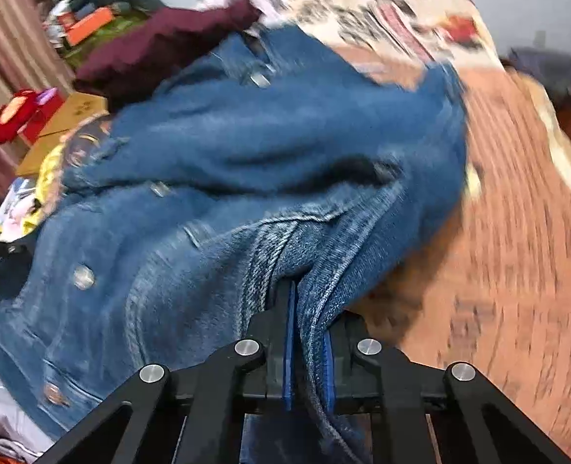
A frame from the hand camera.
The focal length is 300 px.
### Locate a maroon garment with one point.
column 162, row 41

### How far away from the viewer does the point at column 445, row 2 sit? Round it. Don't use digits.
forty-nine centimetres

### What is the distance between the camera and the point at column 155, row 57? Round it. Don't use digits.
thirty-six centimetres

